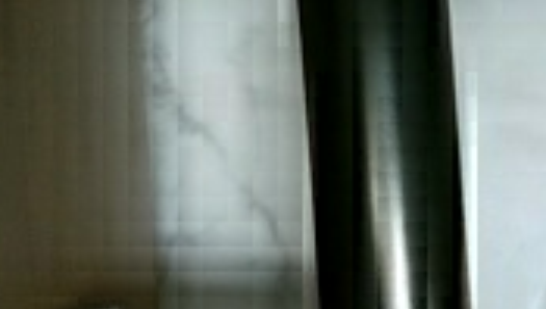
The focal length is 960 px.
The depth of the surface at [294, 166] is 21.6cm.
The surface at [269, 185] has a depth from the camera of 21.8cm.
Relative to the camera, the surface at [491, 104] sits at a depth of 20.8cm.
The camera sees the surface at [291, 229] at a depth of 21.8cm.
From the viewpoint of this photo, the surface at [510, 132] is 20.8cm away.
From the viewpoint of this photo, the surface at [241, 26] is 21.6cm away.
